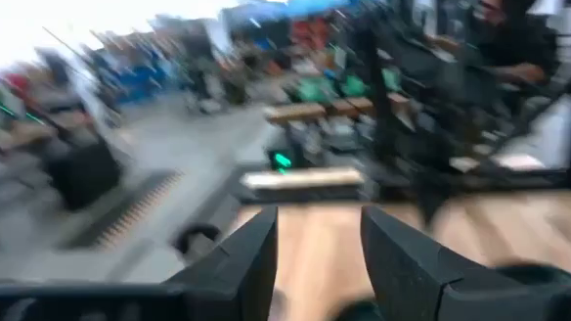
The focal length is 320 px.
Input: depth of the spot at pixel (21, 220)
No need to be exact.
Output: About 120 inches from the camera.
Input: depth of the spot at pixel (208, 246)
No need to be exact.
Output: About 26 inches from the camera.
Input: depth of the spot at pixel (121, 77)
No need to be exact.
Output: About 201 inches from the camera.
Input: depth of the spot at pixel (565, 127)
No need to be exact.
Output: About 24 inches from the camera.
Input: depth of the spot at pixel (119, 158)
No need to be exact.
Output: About 161 inches from the camera.
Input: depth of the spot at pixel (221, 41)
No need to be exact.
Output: About 201 inches from the camera.
